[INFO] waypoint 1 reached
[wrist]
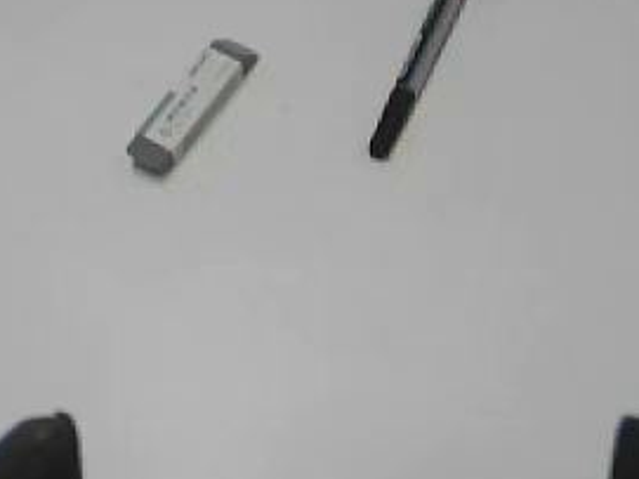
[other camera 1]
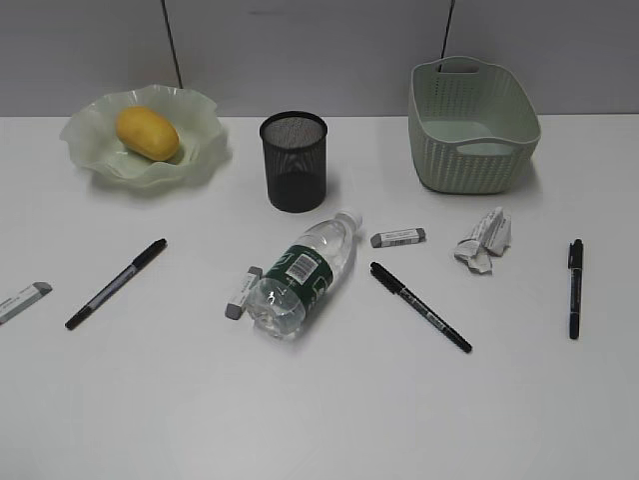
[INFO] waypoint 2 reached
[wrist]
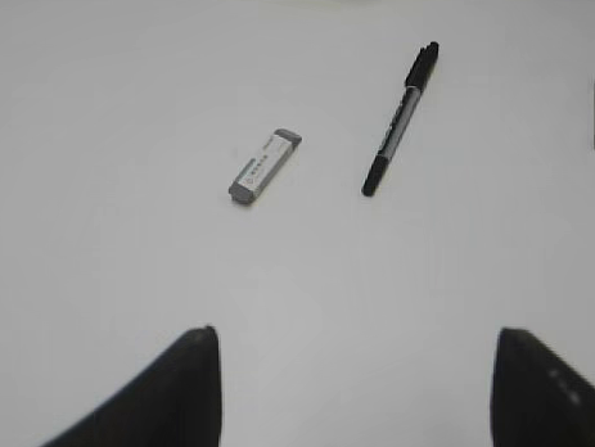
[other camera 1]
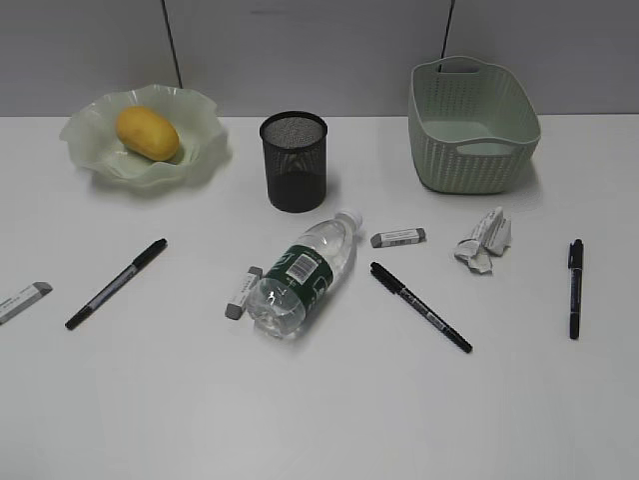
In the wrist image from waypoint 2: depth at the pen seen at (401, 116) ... 42.0 cm.
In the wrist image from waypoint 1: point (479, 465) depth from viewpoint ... 35.1 cm.
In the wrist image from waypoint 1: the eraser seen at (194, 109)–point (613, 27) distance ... 16.1 cm.
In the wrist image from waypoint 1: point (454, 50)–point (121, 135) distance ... 12.6 cm.
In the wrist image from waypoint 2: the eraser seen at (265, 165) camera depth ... 40.2 cm.
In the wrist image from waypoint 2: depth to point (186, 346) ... 11.0 cm.
